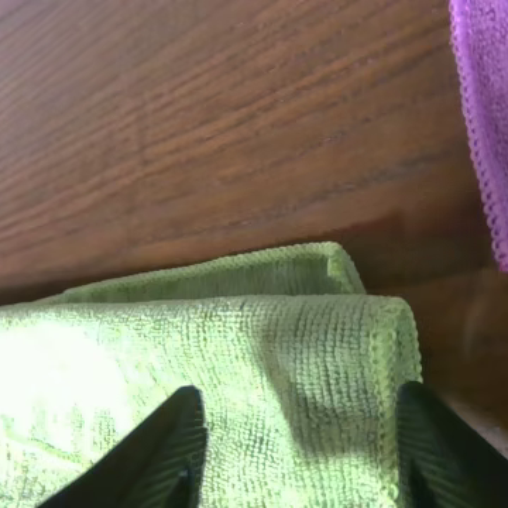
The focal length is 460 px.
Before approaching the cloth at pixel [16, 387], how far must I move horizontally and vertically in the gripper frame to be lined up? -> left 11.1 centimetres, down 5.4 centimetres
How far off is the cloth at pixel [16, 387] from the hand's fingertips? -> 14.3 centimetres
